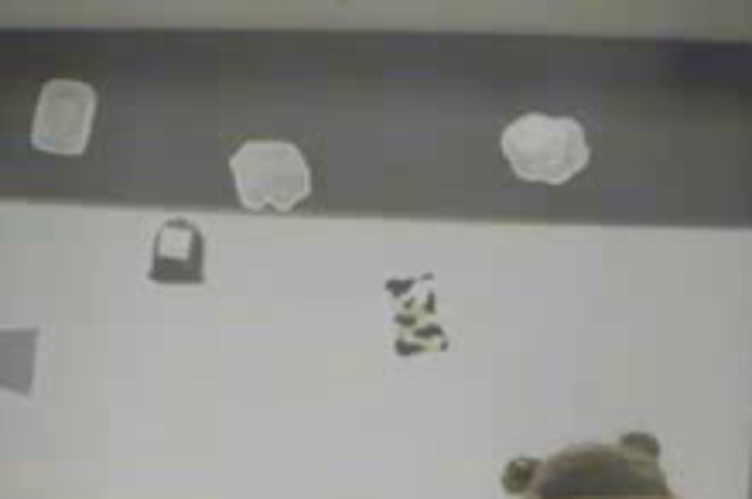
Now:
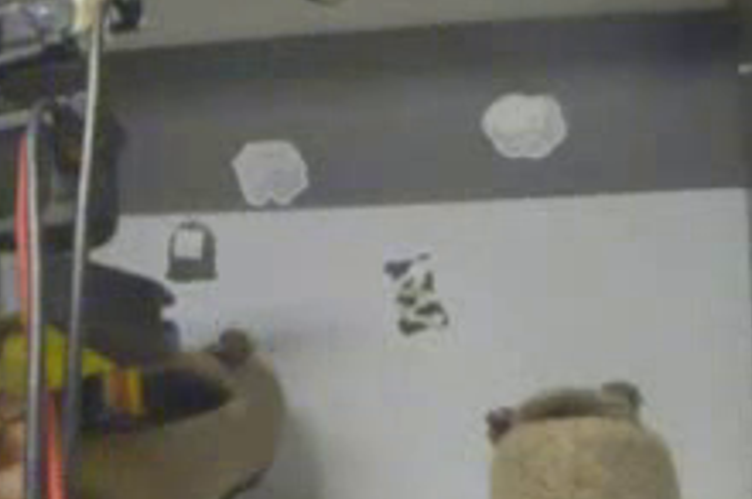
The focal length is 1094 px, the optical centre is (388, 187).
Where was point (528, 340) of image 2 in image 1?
[532, 372]
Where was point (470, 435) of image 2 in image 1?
[482, 479]
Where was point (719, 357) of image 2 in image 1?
[725, 404]
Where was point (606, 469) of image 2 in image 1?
out of view
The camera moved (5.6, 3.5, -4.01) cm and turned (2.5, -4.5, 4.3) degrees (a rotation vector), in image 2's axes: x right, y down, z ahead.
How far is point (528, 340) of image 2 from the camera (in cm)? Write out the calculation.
In image 1: (532, 372)
Lens distortion: too large to triangulate
Estimated depth ≈ 65.0 cm
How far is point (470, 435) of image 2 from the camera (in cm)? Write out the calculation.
In image 1: (482, 479)
Lens distortion: too large to triangulate
Estimated depth ≈ 64.8 cm
